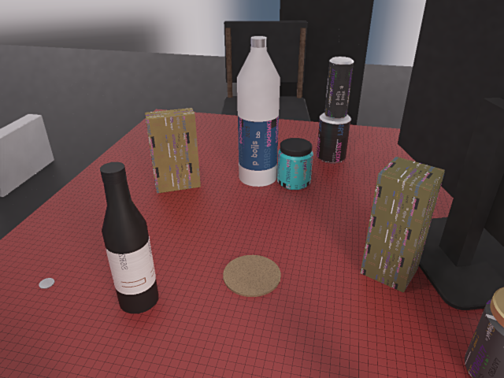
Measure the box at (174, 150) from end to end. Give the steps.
Real span ≈ 17.6 cm
Endpoints: (169, 110), (180, 189)
Span in pixels = sqrt((180 - 169)^2 + (189 - 110)^2) = 80 px
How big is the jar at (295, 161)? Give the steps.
Real span ≈ 11.2 cm
Endpoints: (294, 189), (296, 138)
Span in pixels = sqrt((296 - 294)^2 + (189 - 138)^2) = 51 px
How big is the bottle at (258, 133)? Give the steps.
Real span ≈ 31.5 cm
Endpoints: (258, 36), (258, 186)
Span in pixels = 186 - 36 = 150 px
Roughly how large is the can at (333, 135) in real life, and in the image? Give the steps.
Real span ≈ 10.9 cm
Endpoints: (331, 162), (335, 119)
Span in pixels = sqrt((335 - 331)^2 + (162 - 119)^2) = 43 px
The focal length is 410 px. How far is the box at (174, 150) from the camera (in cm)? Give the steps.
Depth = focal length * real span / span in pixels = 410 * 17.6 / 80 = 90.2 cm
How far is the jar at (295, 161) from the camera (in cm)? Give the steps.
Depth = focal length * real span / span in pixels = 410 * 11.2 / 51 = 90.0 cm
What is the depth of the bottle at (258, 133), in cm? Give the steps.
Depth = focal length * real span / span in pixels = 410 * 31.5 / 150 = 86.1 cm
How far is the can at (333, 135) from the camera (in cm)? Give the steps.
Depth = focal length * real span / span in pixels = 410 * 10.9 / 43 = 103.9 cm
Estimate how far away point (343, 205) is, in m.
0.855
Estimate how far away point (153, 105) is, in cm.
346.7
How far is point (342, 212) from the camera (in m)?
0.835
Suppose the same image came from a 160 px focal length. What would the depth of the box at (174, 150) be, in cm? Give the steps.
Depth = focal length * real span / span in pixels = 160 * 17.6 / 80 = 35.2 cm
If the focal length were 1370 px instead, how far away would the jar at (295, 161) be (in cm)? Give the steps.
Depth = focal length * real span / span in pixels = 1370 * 11.2 / 51 = 300.9 cm
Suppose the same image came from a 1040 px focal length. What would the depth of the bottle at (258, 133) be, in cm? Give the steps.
Depth = focal length * real span / span in pixels = 1040 * 31.5 / 150 = 218.4 cm
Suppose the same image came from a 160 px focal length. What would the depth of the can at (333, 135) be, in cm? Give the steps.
Depth = focal length * real span / span in pixels = 160 * 10.9 / 43 = 40.6 cm
